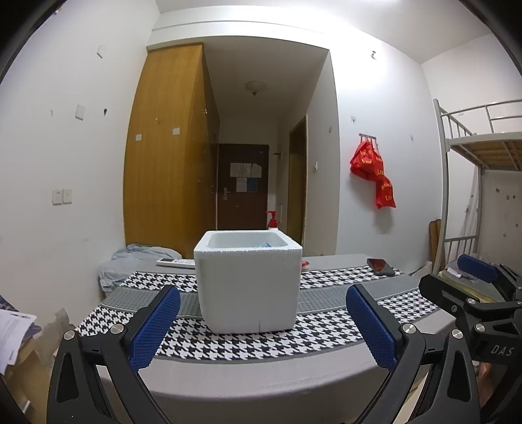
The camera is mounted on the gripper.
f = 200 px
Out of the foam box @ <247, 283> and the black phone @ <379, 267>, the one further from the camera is the black phone.
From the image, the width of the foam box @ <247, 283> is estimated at 17 cm.
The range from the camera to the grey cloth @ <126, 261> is 124 cm.
